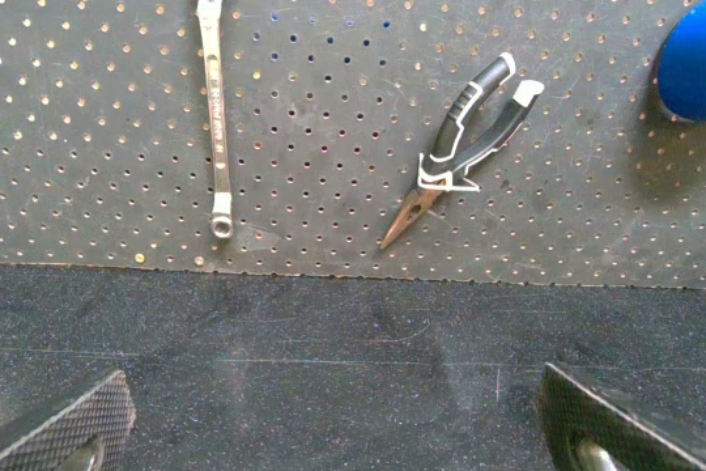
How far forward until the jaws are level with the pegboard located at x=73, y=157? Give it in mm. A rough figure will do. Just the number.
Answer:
250
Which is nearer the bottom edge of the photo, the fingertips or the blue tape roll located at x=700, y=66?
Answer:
the fingertips
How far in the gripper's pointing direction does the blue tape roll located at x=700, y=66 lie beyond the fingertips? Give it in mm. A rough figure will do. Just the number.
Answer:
238
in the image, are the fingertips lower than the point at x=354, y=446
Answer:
no
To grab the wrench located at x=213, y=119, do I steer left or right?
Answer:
left
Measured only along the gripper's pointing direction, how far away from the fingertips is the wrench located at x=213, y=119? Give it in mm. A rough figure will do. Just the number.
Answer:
247
